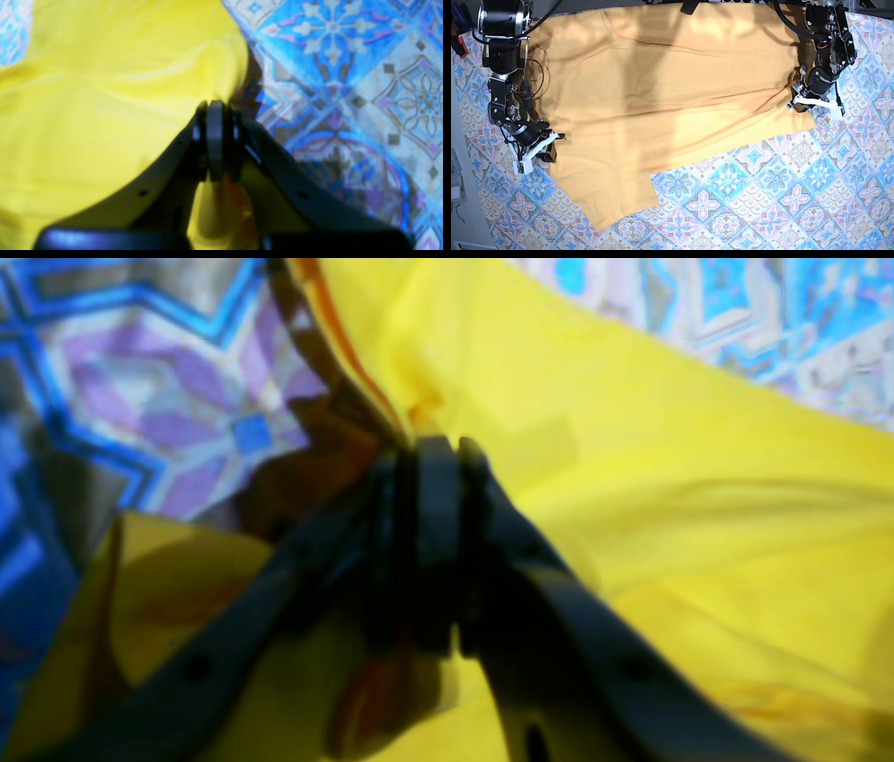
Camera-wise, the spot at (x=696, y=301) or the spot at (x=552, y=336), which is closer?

the spot at (x=552, y=336)

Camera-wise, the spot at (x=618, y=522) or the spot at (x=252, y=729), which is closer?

the spot at (x=252, y=729)

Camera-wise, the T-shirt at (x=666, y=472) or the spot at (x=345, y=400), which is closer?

the spot at (x=345, y=400)

